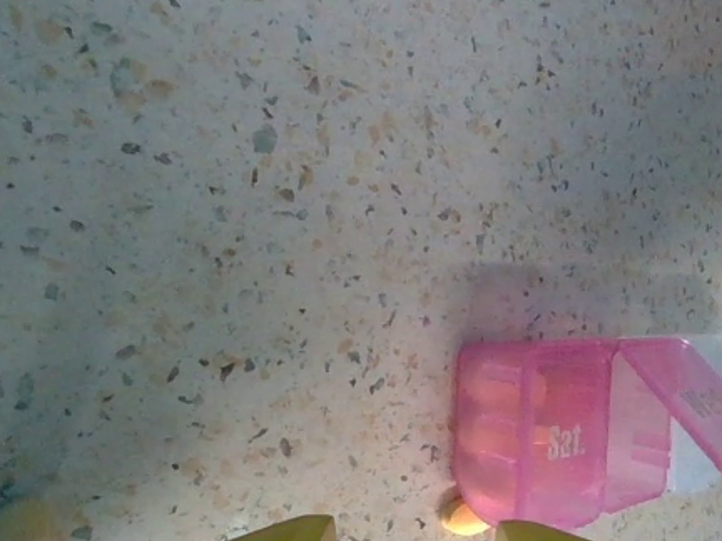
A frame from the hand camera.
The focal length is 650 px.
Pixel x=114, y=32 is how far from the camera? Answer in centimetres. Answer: approximately 10.0 cm
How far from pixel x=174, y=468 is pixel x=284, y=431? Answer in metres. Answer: approximately 0.020 m
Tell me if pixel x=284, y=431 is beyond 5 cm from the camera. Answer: yes
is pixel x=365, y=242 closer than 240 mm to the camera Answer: yes
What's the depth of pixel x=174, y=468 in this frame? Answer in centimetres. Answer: approximately 10.6 cm
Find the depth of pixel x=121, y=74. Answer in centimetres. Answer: approximately 10.1 cm
